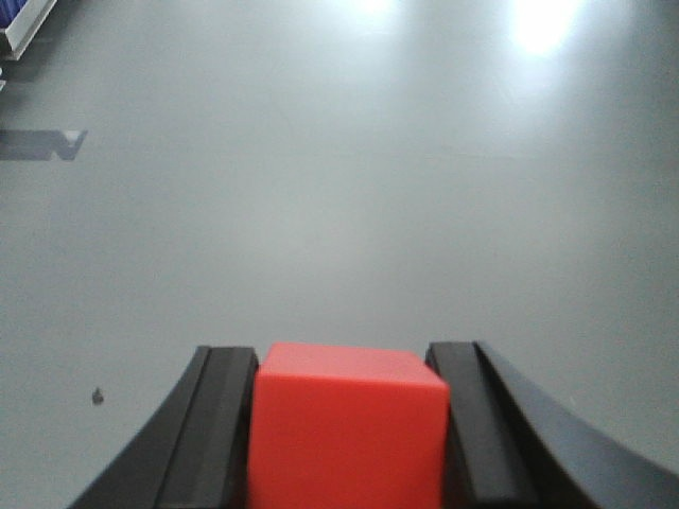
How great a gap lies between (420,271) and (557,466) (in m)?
1.294

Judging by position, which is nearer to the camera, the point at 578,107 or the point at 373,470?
the point at 373,470

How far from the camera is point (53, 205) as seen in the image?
4.854 feet

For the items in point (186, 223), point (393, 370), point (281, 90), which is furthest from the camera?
point (281, 90)

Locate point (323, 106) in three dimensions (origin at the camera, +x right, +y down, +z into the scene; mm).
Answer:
(-51, -447, 1784)

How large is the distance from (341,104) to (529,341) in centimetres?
100.8

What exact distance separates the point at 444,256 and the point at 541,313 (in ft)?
0.900

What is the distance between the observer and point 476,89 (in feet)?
6.301

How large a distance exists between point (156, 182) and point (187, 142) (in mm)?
186

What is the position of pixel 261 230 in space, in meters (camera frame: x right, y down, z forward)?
(-0.210, -0.019, 1.432)

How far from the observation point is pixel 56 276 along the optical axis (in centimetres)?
128.8

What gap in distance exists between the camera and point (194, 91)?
1834mm

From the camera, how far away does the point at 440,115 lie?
1781 millimetres

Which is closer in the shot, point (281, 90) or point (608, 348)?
point (608, 348)

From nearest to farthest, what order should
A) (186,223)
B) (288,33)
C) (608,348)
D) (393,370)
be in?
1. (393,370)
2. (608,348)
3. (186,223)
4. (288,33)

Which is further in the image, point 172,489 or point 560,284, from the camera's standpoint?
point 560,284

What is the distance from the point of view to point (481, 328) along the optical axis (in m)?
1.253

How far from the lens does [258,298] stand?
1293mm

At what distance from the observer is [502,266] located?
1.360 meters

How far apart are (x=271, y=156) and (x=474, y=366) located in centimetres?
155.6

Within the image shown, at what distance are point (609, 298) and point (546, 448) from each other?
1359mm

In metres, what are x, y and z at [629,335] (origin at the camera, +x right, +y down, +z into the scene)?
(0.676, 0.228, 1.223)

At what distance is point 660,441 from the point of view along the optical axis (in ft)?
3.588
